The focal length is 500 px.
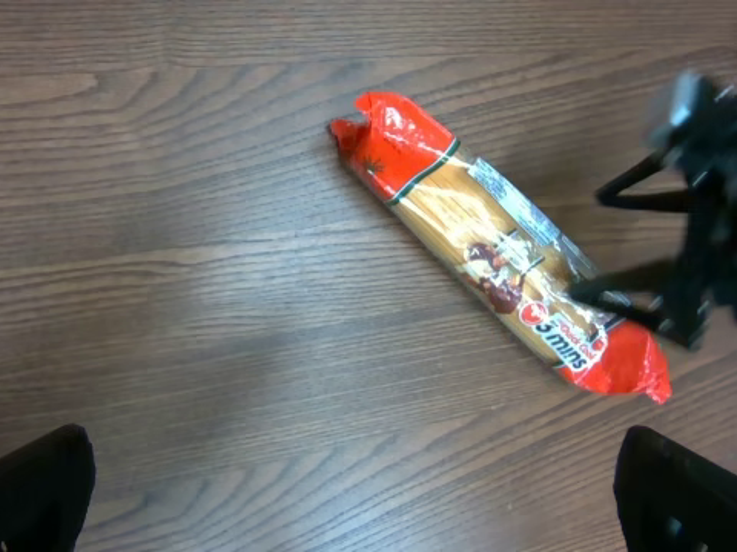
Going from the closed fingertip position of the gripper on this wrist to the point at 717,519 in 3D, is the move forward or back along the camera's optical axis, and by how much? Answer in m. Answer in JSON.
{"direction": "back", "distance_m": 0.028}

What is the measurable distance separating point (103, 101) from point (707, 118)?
0.36 metres

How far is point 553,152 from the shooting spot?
422 mm

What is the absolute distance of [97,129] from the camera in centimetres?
32.3

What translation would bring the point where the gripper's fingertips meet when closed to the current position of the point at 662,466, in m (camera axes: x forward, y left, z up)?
(-0.016, -0.051, 0.004)

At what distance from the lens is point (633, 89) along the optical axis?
17.54 inches

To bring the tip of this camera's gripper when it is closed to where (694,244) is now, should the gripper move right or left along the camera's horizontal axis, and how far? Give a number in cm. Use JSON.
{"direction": "right", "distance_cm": 18.3}

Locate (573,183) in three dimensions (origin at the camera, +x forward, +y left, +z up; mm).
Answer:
(428, -172, 78)

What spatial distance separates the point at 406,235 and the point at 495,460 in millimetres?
197

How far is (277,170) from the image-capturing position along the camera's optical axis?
1.172 feet

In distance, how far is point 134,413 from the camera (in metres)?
0.33

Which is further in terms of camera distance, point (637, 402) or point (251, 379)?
point (637, 402)

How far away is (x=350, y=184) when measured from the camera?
373mm

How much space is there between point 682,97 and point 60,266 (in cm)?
37.8

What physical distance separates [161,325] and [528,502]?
325 millimetres

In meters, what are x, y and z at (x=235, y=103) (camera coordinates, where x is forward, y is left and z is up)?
(0.349, 0.094, 0.122)

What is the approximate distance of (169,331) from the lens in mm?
336

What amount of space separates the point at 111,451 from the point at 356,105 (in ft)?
0.95

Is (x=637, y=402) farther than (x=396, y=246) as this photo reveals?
Yes

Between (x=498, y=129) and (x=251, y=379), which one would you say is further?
(x=498, y=129)

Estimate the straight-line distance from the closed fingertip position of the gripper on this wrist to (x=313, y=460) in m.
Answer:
0.29

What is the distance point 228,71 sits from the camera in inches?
13.67

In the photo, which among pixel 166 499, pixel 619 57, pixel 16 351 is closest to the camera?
pixel 16 351

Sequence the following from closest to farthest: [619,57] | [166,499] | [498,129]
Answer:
1. [166,499]
2. [498,129]
3. [619,57]

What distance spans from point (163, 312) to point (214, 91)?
0.518 feet

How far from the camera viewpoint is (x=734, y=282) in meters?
0.28

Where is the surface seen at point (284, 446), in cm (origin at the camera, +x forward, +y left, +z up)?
(35.9, 6.1, -12.4)
